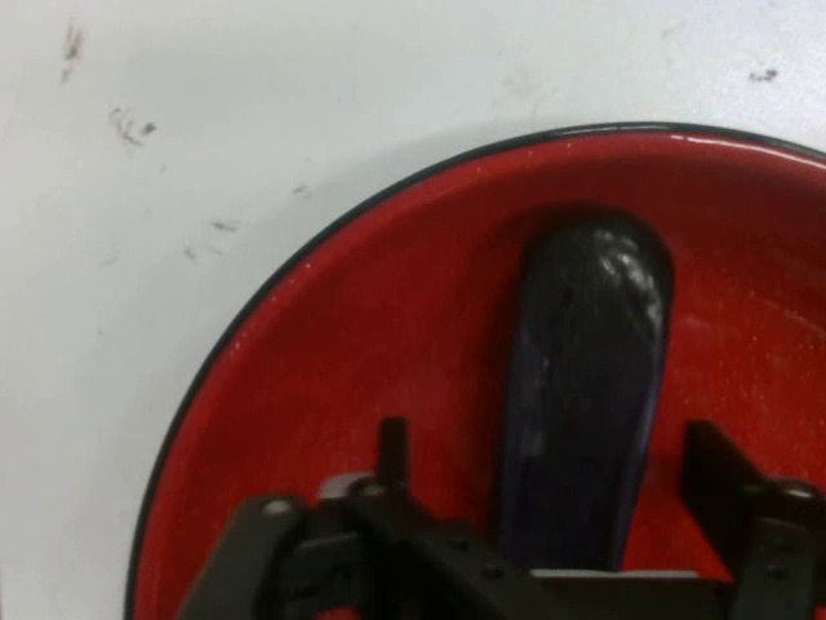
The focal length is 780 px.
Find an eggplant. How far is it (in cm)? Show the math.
Position in the image: (589, 375)
Opposite edges: (508, 381), (659, 399)
Apparent size = √((659 − 508)² + (399 − 381)²) = 152 px
Real size ≈ 3.5 cm
Distance = focal length × real size / apparent size = 780 × 3.5 / 152 = 18.0 cm
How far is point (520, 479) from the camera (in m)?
0.18
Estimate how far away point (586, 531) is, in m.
0.18
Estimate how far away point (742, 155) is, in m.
0.19
